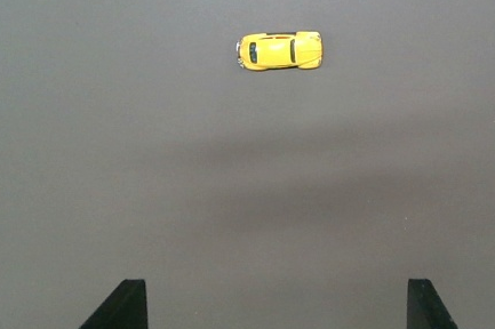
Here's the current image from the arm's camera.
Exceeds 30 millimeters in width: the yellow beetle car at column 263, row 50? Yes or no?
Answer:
yes
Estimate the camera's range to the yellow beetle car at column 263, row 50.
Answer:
The depth is 571 millimeters.
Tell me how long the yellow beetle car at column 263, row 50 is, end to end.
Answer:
111 millimeters or so.
